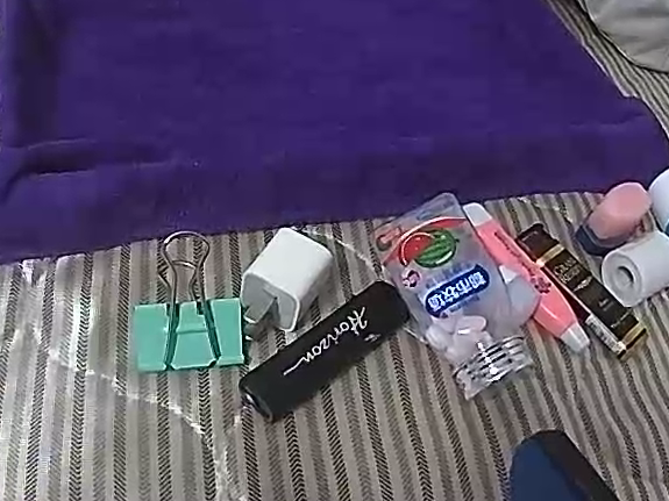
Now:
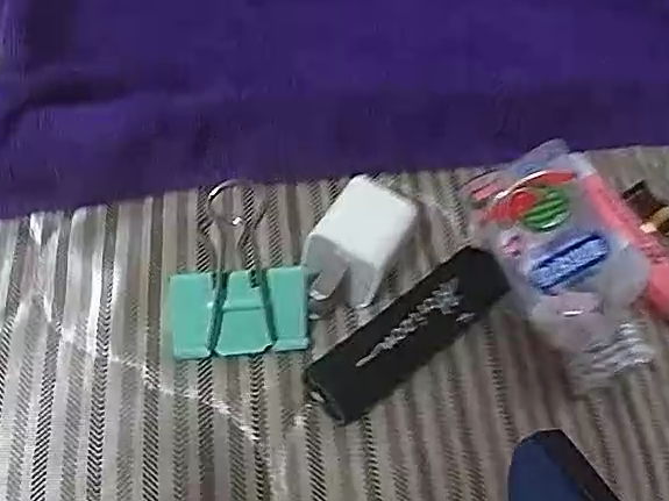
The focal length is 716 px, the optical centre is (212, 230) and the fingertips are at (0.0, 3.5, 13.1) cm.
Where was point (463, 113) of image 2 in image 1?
[385, 170]
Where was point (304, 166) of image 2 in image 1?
[247, 219]
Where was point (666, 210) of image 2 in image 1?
[557, 247]
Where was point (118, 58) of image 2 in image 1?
[95, 131]
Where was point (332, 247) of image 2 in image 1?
[262, 282]
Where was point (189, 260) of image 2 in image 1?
[150, 294]
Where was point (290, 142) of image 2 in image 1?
[237, 199]
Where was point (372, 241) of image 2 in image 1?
[297, 277]
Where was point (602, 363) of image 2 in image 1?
[488, 372]
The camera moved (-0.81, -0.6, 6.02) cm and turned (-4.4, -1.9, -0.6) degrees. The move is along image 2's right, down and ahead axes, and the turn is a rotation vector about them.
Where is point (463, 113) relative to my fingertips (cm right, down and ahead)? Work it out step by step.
Match in image 1: (385, 170)
Lens distortion: too large to triangulate
Estimated depth ≈ 24.6 cm
Right of the camera ≈ 9.1 cm
Down from the camera ≈ -4.3 cm
From the fingertips = (right, down, depth) − fingertips = (9.1, -4.3, 24.6) − (0.0, 3.5, 13.1) = (9.1, -7.8, 11.5) cm
If I closed now, would that point be between the fingertips? no
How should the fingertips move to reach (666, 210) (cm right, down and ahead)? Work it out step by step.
Match in image 1: (557, 247)
Lens distortion: too large to triangulate
Estimated depth ≈ 24.7 cm
Right of the camera ≈ 18.3 cm
Down from the camera ≈ -0.8 cm
From the fingertips = (right, down, depth) − fingertips = (18.3, -0.8, 24.7) − (0.0, 3.5, 13.1) = (18.3, -4.3, 11.6) cm
If I closed now, would that point be between the fingertips? no
